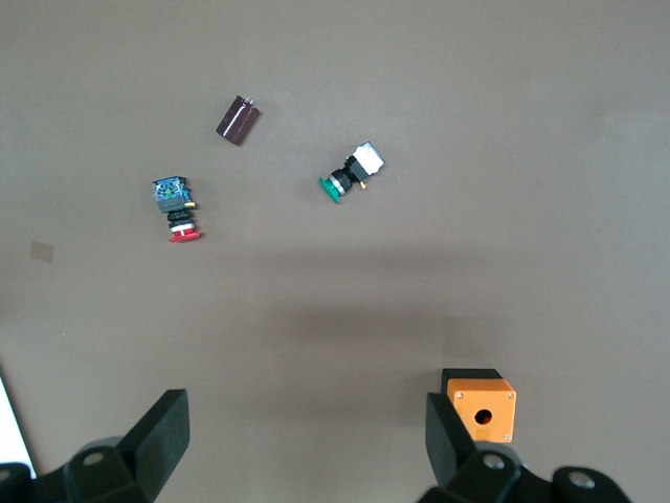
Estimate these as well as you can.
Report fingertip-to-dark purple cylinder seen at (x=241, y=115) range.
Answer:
0.401 m
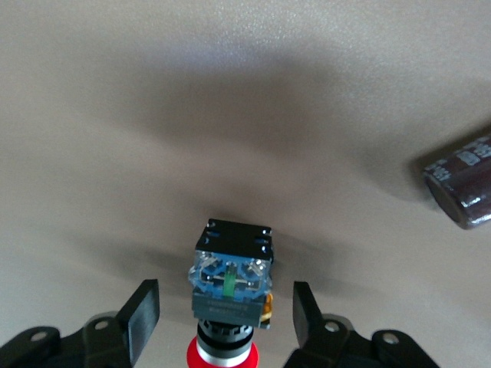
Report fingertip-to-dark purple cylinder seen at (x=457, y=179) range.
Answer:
0.121 m
